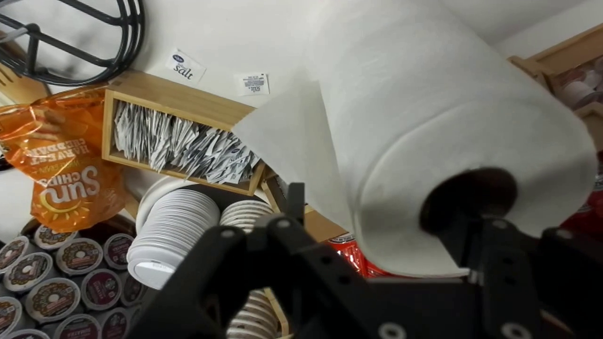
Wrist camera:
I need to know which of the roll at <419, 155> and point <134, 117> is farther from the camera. point <134, 117>
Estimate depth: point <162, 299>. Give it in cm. approximately 8.8cm
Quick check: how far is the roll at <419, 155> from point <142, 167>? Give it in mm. approximately 351mm
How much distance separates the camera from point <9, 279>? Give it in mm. approximately 404mm
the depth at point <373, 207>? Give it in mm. approximately 147mm
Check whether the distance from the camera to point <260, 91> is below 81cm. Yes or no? yes
